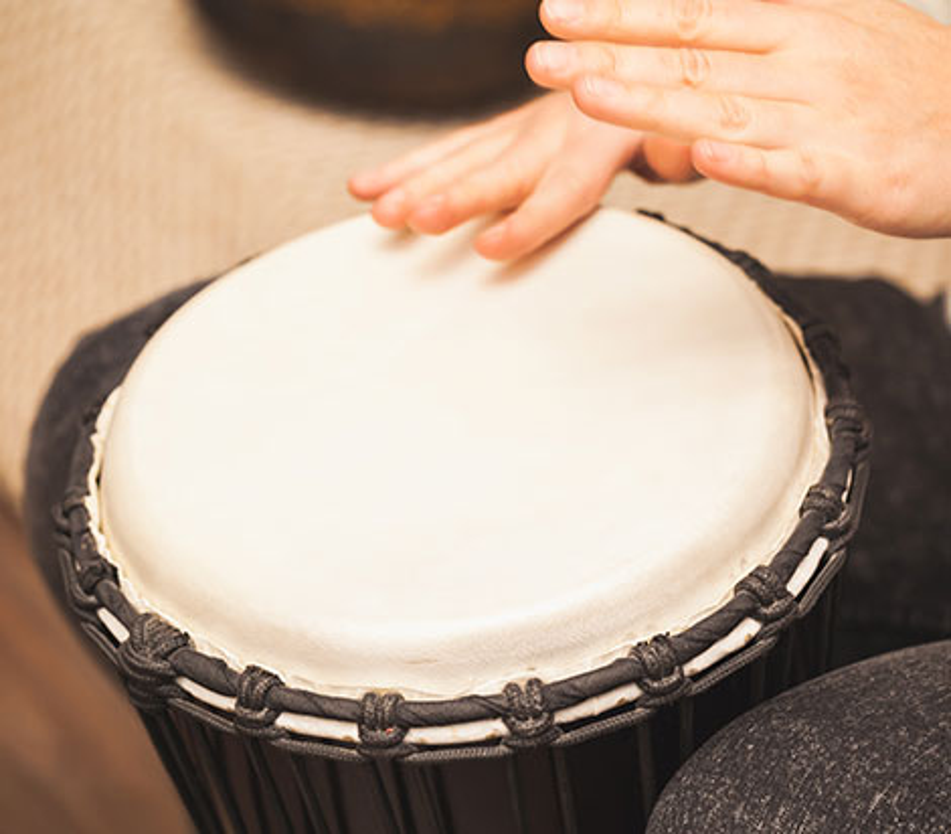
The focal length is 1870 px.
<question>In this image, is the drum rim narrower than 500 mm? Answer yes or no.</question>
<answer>yes</answer>
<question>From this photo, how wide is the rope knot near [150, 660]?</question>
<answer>19 mm</answer>
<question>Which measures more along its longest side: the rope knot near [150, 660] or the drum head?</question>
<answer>the drum head</answer>
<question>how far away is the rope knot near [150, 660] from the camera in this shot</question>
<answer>653 mm</answer>
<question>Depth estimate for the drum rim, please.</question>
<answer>626 mm</answer>
